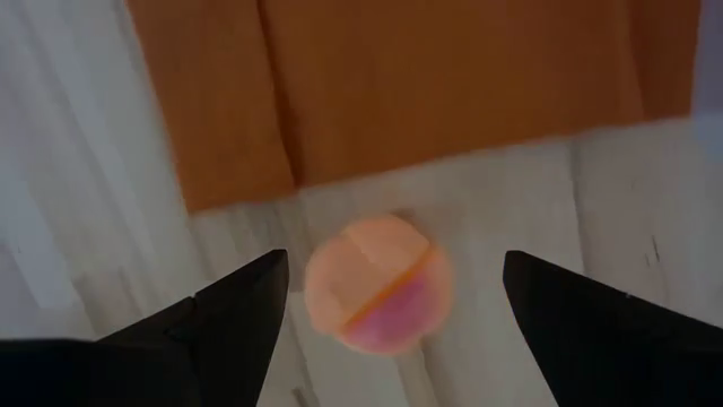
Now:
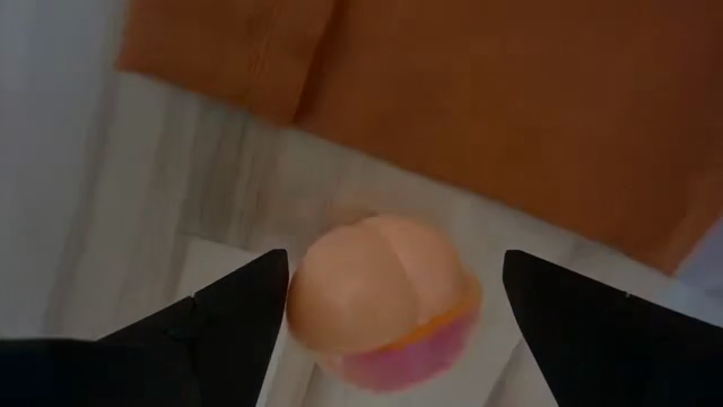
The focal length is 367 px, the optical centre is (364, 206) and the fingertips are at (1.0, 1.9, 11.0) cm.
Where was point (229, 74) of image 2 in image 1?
[246, 180]
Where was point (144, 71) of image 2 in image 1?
[205, 208]
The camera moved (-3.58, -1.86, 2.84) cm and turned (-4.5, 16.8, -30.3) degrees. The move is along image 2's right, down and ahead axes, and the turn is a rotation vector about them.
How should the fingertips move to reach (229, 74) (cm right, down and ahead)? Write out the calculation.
In image 1: (246, 180)
Lens distortion: small
Corrected for the turn = (246, 180) rotated by (4.5, -16.8, 30.3) degrees = (158, 50)
Parallax in x = 158 − 229 = -71 px
Pixels from centre = 158 − 364 = -206 px
Depth = (focal length × move right − pixels from centre × move ahead) ÷ parallax = (367 × (-3.58) − (-206) × 2.84) ÷ (-71) = (-1313.86 − (-585.04)) ÷ (-71) = -728.82 ÷ (-71) = 10.3 cm
Right of the camera = (x − centre x) × depth ÷ focal length = (229 − 364) × 10.3 ÷ 367 = -3.8 cm
Down from the camera = (y − centre y) × depth ÷ focal length = (74 − 206) × 10.3 ÷ 367 = -3.7 cm
Offset = (right, down, depth) − fingertips = (-3.8, -3.7, 10.3) − (1.0, 1.9, 11.0) = (-4.8, -5.6, -0.7) cm
Between the fingers? no
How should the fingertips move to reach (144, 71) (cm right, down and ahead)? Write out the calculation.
In image 1: (205, 208)
Lens distortion: small
Corrected for the turn = (205, 208) rotated by (4.5, -16.8, 30.3) degrees = (91, 49)
Parallax in x = 91 − 144 = -53 px
Pixels from centre = 91 − 364 = -273 px
Depth = (focal length × move right − pixels from centre × move ahead) ÷ parallax = (367 × (-3.58) − (-273) × 2.84) ÷ (-53) = (-1313.86 − (-775.32)) ÷ (-53) = -538.54 ÷ (-53) = 10.2 cm
Right of the camera = (x − centre x) × depth ÷ focal length = (144 − 364) × 10.2 ÷ 367 = -6.1 cm
Down from the camera = (y − centre y) × depth ÷ focal length = (71 − 206) × 10.2 ÷ 367 = -3.8 cm
Offset = (right, down, depth) − fingertips = (-6.1, -3.8, 10.2) − (1.0, 1.9, 11.0) = (-7.1, -5.7, -0.8) cm
Between the fingers? no
